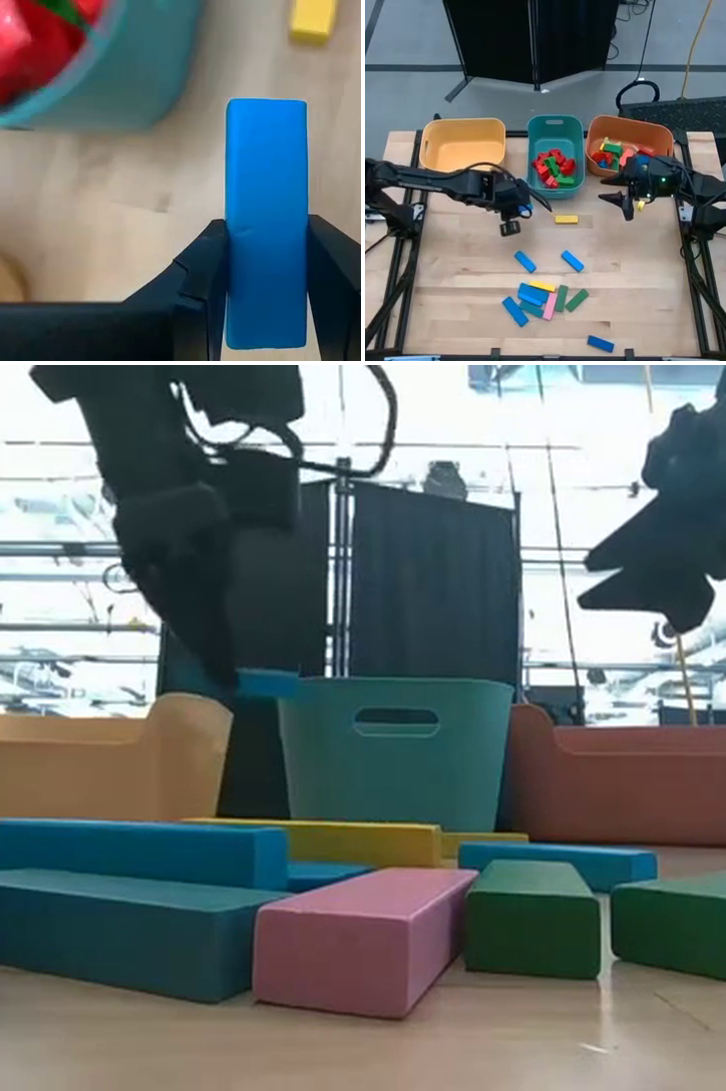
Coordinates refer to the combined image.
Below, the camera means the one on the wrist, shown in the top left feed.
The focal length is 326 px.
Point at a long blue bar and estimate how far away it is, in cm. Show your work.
Position in the image: (268, 215)
Opposite edges: (227, 223), (307, 223)
Span in the image = 307 - 227 = 80 px
Real span ≈ 2.3 cm
Depth = focal length × real span / span in the image = 326 × 2.3 / 80 = 9.4 cm
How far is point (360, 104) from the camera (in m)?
0.198
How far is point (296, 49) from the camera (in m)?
0.204
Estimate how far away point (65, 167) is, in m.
0.224
